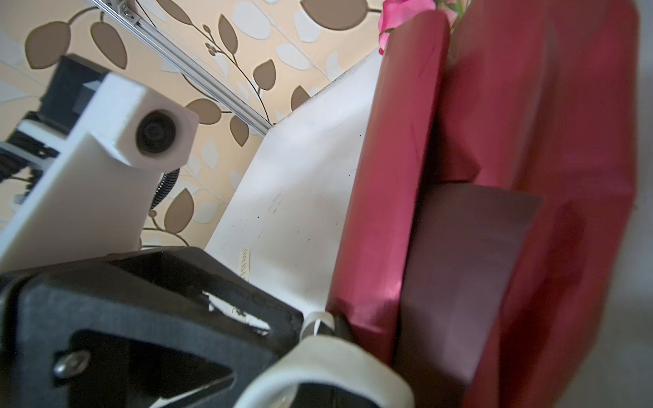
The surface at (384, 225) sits 3.8in from the camera.
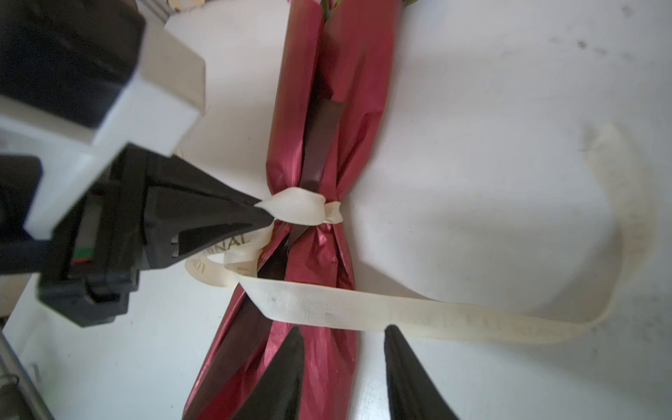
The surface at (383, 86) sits 8.7in from the camera.
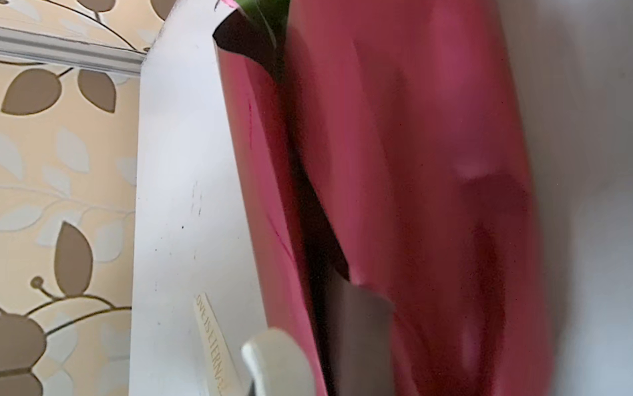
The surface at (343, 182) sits 5.8in from the camera.
